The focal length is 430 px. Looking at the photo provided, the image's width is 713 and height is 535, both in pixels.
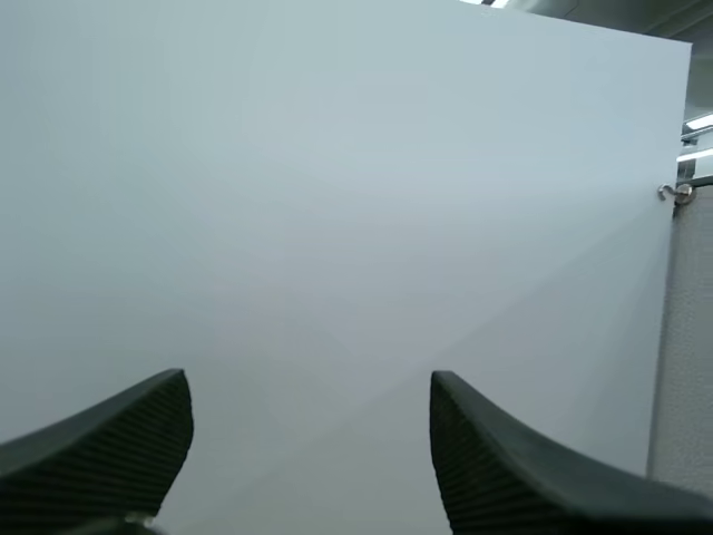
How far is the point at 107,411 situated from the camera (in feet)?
0.280

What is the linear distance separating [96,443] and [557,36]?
50.0 cm

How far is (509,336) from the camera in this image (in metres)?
0.440

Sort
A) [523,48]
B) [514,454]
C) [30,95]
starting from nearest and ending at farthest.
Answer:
[514,454]
[30,95]
[523,48]

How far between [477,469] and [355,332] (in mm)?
322

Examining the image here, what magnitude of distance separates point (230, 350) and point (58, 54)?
0.869 ft

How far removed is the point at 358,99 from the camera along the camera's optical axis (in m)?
0.382

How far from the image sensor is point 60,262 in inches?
13.21

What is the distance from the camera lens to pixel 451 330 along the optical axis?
0.425m

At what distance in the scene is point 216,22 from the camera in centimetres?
34.7

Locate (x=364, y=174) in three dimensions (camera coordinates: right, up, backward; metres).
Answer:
(0.005, 0.088, -0.390)

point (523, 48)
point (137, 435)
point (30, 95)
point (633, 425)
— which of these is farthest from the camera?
point (633, 425)

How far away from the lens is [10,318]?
0.332 metres

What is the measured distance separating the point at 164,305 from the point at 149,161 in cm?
11.9

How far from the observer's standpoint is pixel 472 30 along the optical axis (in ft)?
1.318

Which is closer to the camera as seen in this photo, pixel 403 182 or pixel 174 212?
pixel 174 212

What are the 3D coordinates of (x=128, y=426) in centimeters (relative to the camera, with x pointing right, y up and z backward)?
(-4.7, -3.2, -8.8)

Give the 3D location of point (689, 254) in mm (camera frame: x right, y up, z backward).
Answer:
(356, 19, -462)

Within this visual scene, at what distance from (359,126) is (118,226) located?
0.218m

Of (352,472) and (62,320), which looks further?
(352,472)

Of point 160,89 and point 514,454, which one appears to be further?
point 160,89

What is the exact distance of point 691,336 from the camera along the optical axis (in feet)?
1.477
